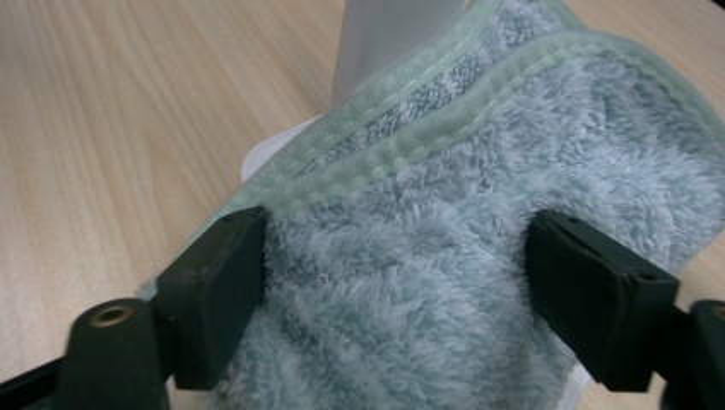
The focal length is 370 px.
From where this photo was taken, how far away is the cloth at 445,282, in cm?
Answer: 9.0 centimeters from the camera.
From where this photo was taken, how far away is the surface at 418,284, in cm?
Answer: 9.0 centimeters from the camera.
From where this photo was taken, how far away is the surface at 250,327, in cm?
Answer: 9.0 centimeters from the camera.
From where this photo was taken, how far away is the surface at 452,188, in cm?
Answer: 9.8 centimeters from the camera.
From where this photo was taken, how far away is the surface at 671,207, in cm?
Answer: 10.0 centimeters from the camera.
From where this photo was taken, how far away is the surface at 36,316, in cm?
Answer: 9.7 centimeters from the camera.
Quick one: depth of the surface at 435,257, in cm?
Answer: That's 9.2 centimeters.
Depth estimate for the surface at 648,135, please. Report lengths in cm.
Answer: It's about 10.8 centimeters away.
